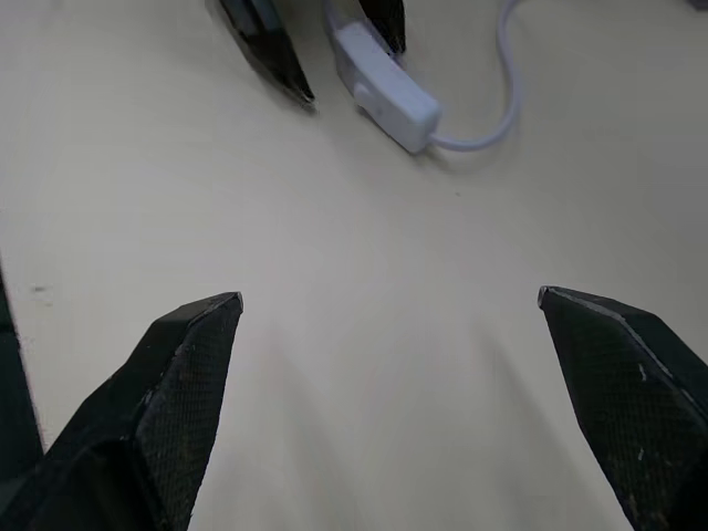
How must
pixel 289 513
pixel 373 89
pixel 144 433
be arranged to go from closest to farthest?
pixel 144 433
pixel 289 513
pixel 373 89

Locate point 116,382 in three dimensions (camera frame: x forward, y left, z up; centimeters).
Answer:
(6.4, 3.4, -1.7)

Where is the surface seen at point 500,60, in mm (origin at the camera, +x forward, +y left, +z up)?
(238, -84, 113)

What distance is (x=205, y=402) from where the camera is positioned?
3.11 inches

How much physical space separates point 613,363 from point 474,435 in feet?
0.313

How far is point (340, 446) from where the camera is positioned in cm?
15.4

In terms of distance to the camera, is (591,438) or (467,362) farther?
(467,362)

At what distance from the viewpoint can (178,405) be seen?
0.222 ft

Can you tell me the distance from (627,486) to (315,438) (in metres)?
0.103

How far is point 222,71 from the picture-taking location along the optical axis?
0.207 m

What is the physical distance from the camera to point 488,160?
21.3 centimetres

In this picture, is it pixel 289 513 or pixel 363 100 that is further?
pixel 363 100

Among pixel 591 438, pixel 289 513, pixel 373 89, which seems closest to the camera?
pixel 591 438

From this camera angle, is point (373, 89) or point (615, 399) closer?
point (615, 399)

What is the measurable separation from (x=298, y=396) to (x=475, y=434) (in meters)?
0.066

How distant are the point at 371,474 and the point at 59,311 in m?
0.129

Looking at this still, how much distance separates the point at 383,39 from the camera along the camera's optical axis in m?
0.217

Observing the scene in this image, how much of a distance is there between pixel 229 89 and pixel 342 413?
0.154 meters

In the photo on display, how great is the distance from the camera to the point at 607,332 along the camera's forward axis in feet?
0.248

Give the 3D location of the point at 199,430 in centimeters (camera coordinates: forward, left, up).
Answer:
(7.6, 2.6, -2.9)

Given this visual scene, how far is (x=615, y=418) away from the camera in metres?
0.073

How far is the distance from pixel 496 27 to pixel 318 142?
0.133m

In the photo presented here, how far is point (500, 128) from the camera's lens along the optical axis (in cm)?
21.8
